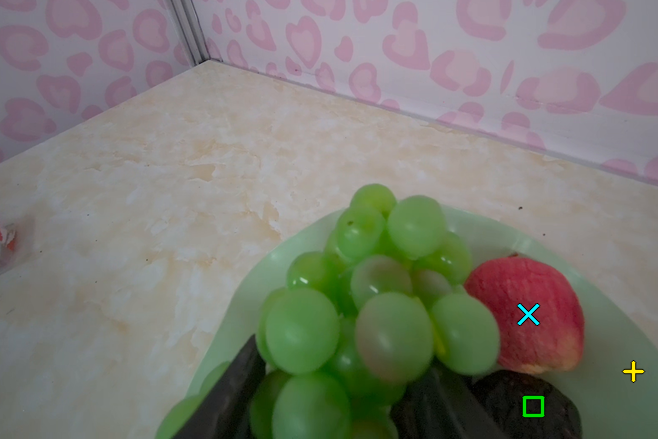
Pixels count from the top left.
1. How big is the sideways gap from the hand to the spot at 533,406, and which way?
Approximately 9.4 cm to the right.
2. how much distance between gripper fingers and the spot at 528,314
Roughly 10.5 cm.
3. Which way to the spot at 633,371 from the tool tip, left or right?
Should be right.
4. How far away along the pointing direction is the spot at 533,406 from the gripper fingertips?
1.2 cm ahead.
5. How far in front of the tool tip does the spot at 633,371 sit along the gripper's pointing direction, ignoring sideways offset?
1.9 cm.
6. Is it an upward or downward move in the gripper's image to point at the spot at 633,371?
Head down to aim at the spot at 633,371.
